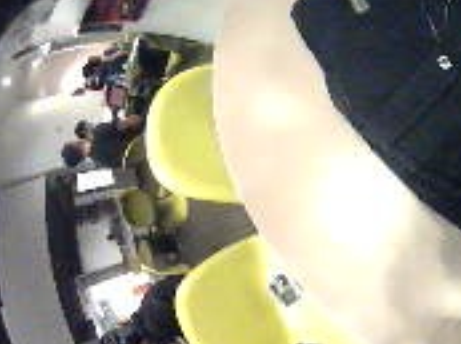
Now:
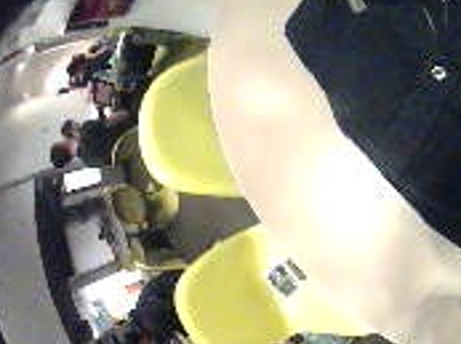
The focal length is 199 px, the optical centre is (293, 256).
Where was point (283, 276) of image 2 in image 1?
[285, 285]
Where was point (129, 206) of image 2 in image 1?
[138, 209]
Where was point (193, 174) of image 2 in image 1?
[196, 177]
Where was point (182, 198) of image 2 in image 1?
[190, 204]
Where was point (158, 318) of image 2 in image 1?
[159, 321]
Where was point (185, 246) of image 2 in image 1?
[192, 252]
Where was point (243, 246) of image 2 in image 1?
[246, 254]
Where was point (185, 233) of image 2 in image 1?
[193, 239]
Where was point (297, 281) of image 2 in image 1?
[299, 291]
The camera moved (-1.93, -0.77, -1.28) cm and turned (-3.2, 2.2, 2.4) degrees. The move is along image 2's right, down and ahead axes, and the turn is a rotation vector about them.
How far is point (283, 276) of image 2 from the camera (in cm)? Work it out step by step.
Match in image 1: (285, 285)
Lens distortion: small
With the camera's turn undone = (285, 285) rotated by (3.2, -2.2, -2.4) degrees = (278, 274)
Disparity in x = 278 - 283 = -5 px, too small to triangulate
Depth: about 77.3 cm
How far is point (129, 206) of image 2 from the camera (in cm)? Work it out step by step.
Match in image 1: (138, 209)
Lens distortion: too large to triangulate
Depth: about 177.1 cm
